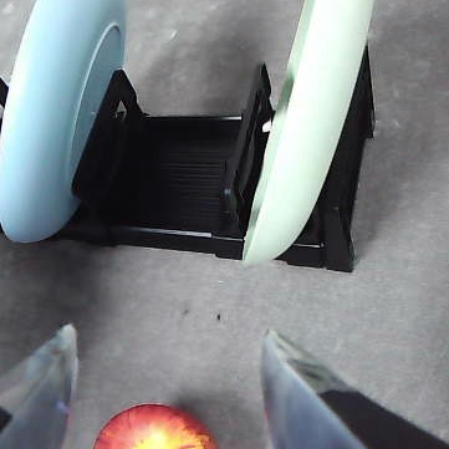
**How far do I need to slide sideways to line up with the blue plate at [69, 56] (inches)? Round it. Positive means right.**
-2

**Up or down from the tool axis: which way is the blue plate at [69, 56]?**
up

